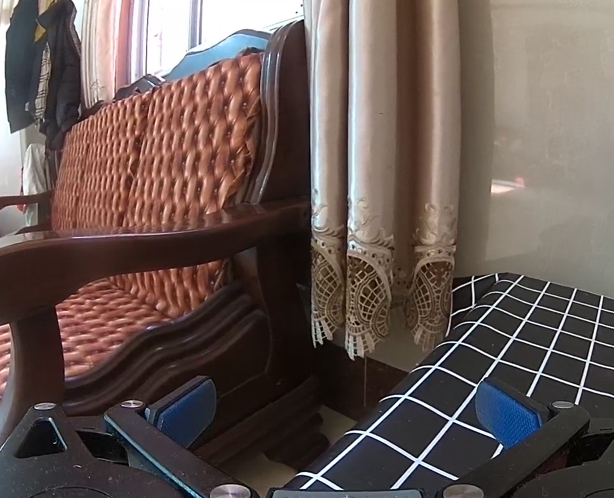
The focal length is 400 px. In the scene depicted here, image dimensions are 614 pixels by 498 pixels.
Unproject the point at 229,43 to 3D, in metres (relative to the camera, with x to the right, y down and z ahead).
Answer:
(-0.169, -0.432, 0.741)

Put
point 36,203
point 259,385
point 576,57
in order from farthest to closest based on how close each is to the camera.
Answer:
point 36,203
point 259,385
point 576,57

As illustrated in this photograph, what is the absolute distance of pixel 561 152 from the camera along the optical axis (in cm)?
44.5

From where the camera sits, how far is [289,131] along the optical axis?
1.993 feet

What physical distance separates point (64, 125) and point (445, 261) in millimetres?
1727

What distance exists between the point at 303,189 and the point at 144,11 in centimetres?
144.8

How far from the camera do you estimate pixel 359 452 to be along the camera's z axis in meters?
0.207

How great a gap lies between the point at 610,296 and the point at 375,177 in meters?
0.366

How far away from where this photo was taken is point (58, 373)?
1.212 ft

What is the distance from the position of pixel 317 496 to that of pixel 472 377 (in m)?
0.251

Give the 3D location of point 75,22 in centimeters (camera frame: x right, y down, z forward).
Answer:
(-121.7, -118.8, 153.5)

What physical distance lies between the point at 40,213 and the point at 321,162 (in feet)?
5.898

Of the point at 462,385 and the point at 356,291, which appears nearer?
the point at 462,385

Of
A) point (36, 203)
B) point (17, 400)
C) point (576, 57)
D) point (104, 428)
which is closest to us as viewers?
point (104, 428)

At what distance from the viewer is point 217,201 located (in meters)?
0.646

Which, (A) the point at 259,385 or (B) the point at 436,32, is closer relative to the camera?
(B) the point at 436,32

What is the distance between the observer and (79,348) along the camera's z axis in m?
0.551

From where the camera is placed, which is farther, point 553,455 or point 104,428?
point 104,428

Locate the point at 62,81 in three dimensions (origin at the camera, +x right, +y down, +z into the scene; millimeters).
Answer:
(-1162, -808, 1490)

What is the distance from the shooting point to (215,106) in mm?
683

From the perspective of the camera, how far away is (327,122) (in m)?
0.494

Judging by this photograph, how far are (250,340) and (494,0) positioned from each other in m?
0.647

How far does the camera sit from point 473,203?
55.2 cm
